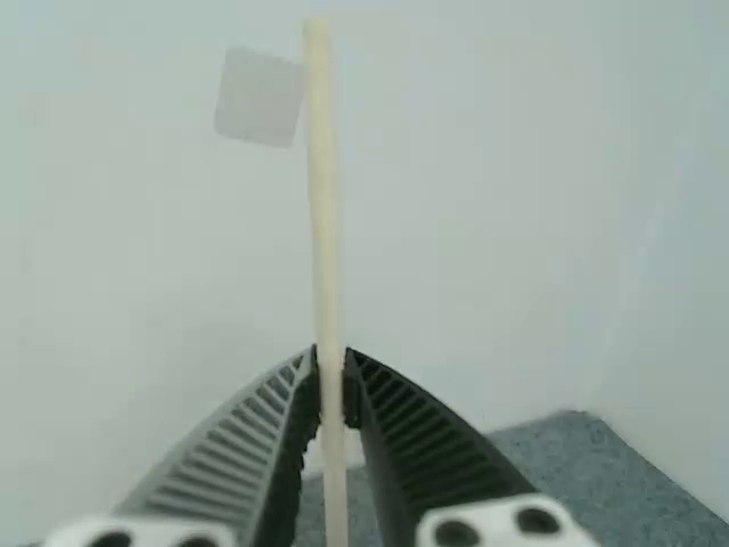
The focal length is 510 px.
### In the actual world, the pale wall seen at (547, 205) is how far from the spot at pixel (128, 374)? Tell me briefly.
Somewhere around 414 mm.

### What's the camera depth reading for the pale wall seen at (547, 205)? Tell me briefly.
The depth is 524 mm.

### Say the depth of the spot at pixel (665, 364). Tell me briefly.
Maybe 631 mm.

